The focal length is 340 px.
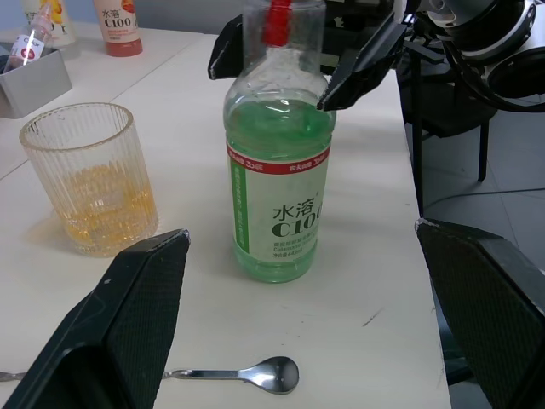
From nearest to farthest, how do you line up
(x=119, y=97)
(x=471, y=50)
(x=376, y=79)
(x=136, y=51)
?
(x=376, y=79), (x=471, y=50), (x=119, y=97), (x=136, y=51)

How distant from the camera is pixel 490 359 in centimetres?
6.8

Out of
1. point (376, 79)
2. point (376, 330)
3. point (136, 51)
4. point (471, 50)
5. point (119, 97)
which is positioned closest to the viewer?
point (376, 79)

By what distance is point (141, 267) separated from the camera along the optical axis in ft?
0.23

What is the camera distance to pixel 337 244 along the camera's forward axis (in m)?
0.26

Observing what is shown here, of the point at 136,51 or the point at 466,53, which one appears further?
the point at 136,51

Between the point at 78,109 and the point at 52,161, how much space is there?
0.206 ft

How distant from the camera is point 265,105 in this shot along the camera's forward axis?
0.16m

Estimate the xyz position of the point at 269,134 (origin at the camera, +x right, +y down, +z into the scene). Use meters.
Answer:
(-0.001, -0.035, 0.167)

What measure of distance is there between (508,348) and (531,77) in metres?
0.30

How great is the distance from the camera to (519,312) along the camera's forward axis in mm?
61

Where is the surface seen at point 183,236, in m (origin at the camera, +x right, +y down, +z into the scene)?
(-0.025, 0.009, 0.094)

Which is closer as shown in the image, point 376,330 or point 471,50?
point 376,330

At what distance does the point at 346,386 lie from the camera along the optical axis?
0.602 ft

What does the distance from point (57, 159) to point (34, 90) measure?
0.30 m

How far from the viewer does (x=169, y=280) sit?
8.3cm

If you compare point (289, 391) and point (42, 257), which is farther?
point (42, 257)

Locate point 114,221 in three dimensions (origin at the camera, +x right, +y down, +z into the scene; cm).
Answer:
(-10.9, 1.2, 23.2)

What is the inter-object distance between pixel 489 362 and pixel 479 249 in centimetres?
2.3

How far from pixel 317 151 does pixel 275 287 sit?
0.10 m

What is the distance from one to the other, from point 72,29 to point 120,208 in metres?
0.48

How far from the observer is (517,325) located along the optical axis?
6.1cm

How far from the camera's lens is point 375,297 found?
0.745 ft
